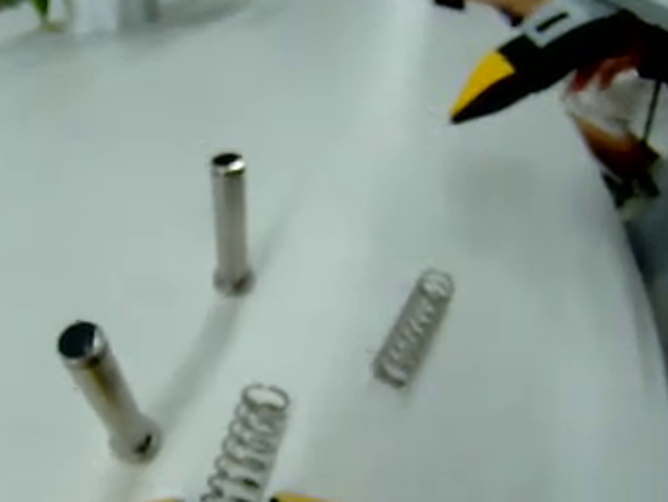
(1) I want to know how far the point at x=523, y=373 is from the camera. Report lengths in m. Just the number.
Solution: 0.162
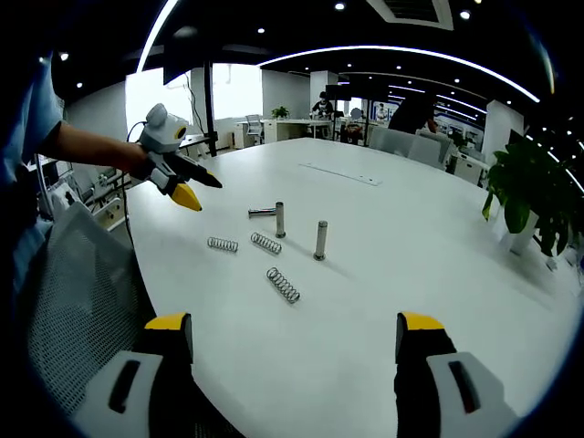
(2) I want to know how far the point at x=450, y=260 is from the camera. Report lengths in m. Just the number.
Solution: 0.248
